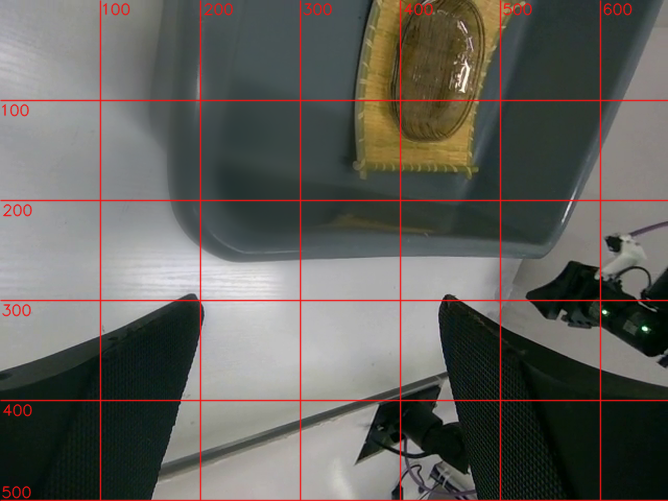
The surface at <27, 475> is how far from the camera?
About 67 millimeters
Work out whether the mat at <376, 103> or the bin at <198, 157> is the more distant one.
The mat
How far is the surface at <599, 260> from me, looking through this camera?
About 787 millimeters
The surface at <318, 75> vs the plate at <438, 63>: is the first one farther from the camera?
No
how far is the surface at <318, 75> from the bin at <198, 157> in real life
About 225 millimeters
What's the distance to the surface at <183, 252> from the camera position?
About 349 millimeters
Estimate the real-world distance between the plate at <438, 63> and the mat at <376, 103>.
About 101 millimeters
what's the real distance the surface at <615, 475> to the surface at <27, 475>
About 92 millimeters
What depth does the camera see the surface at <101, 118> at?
About 273 millimeters
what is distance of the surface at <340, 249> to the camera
About 260 millimeters
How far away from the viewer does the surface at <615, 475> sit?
About 58 millimeters
